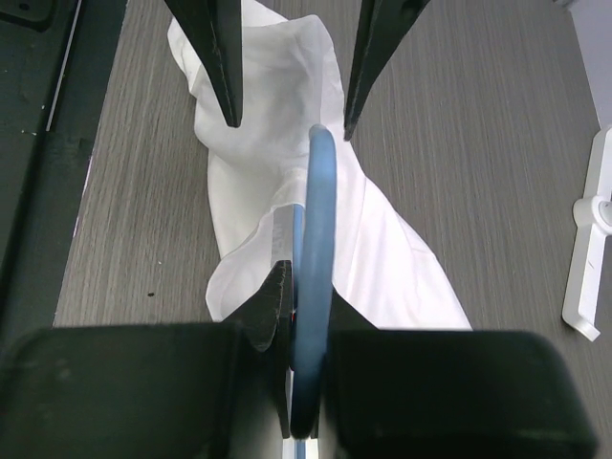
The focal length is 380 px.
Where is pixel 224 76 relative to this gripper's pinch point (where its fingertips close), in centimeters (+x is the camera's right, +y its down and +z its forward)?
(-3.1, -8.1, 0.4)

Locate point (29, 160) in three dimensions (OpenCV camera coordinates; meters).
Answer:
(-0.192, -0.047, 0.255)

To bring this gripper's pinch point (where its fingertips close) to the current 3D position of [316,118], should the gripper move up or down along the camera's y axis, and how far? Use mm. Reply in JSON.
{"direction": "up", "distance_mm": 79}

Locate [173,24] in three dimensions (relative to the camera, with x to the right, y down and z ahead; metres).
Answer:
(-0.118, -0.180, 0.326)

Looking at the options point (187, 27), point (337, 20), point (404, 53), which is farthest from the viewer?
point (404, 53)

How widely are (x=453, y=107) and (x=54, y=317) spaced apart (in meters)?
0.462

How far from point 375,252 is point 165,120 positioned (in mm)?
204

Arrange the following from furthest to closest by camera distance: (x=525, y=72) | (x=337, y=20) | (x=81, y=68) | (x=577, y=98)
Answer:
(x=577, y=98) > (x=525, y=72) > (x=337, y=20) > (x=81, y=68)

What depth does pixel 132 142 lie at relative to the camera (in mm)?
288

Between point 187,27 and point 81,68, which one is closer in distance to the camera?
point 187,27

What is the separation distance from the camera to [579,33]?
0.671 meters

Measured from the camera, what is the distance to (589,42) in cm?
65.3

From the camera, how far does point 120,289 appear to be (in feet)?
0.840

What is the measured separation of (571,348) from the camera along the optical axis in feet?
1.420

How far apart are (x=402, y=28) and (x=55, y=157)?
25.3cm

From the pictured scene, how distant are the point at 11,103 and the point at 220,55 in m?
0.207

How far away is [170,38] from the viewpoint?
32.4cm

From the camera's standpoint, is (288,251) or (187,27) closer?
(187,27)

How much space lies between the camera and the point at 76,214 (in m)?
0.261

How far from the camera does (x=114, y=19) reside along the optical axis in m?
0.314

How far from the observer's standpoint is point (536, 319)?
421mm

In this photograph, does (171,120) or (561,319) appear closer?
(171,120)

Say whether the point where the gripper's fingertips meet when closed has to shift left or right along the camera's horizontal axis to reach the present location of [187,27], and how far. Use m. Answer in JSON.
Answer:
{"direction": "left", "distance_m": 0.041}

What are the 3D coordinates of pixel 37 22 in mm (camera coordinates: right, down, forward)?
(-202, -155, 278)

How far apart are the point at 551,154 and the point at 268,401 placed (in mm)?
599

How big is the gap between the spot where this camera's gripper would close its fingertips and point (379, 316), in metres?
0.182

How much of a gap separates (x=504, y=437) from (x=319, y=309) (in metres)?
0.046
